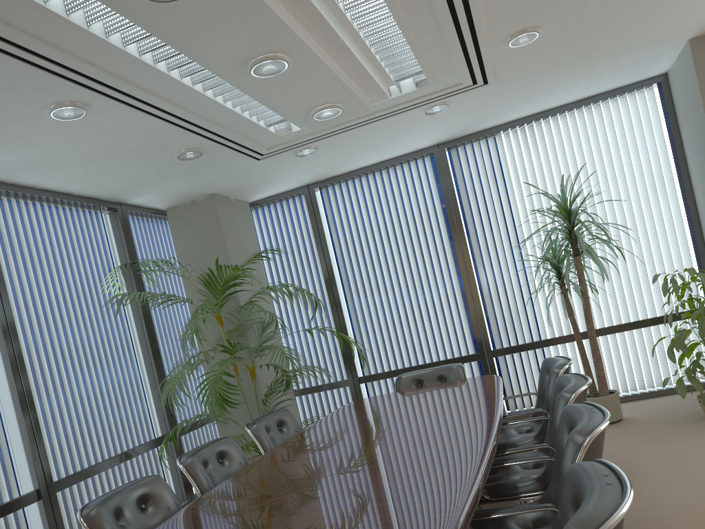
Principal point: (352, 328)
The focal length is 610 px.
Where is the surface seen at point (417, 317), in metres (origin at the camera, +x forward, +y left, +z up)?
(6.77, -0.73, 0.13)

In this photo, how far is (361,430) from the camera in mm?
3828

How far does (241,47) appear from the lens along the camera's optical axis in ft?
9.70

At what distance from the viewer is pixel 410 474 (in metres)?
2.56

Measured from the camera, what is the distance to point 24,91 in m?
3.27

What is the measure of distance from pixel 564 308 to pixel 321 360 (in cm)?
294

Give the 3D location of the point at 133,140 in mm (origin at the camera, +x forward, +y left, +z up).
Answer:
(4340, 1563, 1345)

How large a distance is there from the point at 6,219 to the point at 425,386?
3577 mm

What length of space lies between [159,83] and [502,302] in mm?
4190

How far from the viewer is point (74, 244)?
5.34 metres

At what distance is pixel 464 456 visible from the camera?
8.72 ft

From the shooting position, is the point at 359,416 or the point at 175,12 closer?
the point at 175,12

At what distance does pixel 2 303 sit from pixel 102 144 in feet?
4.38

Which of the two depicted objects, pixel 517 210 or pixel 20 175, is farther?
pixel 517 210

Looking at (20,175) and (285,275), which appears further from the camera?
(285,275)

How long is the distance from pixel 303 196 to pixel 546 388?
409 centimetres

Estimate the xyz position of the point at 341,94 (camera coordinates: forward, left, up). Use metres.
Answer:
(3.88, 0.07, 1.50)

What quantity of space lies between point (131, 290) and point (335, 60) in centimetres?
326

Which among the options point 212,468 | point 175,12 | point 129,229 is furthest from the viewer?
point 129,229

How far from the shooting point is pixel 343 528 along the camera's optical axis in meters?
2.09

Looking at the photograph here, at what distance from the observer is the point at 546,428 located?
3.86 metres

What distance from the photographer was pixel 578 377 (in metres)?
3.35

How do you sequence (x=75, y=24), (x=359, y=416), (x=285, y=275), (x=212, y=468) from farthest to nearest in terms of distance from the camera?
(x=285, y=275)
(x=359, y=416)
(x=212, y=468)
(x=75, y=24)
